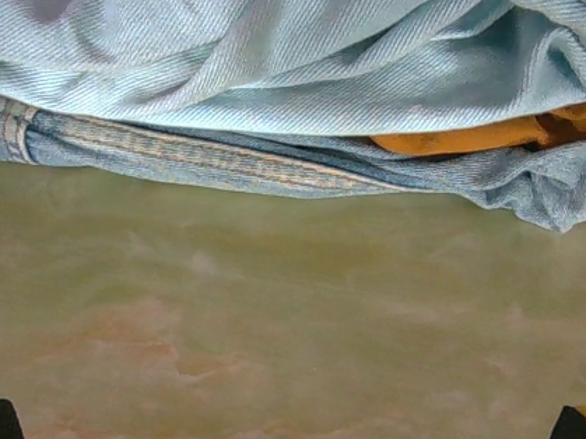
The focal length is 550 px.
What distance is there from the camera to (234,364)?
7.12 inches

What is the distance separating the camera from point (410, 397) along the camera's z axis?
6.80 inches

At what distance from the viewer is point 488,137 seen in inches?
7.59

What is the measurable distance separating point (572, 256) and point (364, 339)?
8.9cm

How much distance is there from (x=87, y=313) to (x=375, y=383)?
0.104 meters

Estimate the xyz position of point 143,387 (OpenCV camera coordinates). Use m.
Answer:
(-0.048, 0.054, 0.175)

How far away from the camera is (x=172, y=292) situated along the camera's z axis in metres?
0.200

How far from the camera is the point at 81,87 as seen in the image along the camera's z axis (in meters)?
0.186

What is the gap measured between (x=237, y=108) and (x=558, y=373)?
0.138 metres

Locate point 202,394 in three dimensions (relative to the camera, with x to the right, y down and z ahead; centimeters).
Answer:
(-2.9, 5.6, 17.4)

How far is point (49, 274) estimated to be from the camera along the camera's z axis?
8.12 inches

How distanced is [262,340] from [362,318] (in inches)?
1.42

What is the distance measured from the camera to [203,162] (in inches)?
8.48

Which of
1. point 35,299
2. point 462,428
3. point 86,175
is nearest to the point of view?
point 462,428

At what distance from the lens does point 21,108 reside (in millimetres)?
218

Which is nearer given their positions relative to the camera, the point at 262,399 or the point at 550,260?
the point at 262,399

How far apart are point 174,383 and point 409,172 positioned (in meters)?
0.111

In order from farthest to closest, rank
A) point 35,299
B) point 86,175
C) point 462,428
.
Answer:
point 86,175
point 35,299
point 462,428

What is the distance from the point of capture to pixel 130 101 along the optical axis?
0.621 ft

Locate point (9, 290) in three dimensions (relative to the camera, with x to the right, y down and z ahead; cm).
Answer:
(-10.6, 2.6, 20.2)

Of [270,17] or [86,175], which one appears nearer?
[270,17]

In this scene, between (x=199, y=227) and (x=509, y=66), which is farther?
(x=199, y=227)

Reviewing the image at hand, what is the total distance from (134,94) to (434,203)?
0.414ft
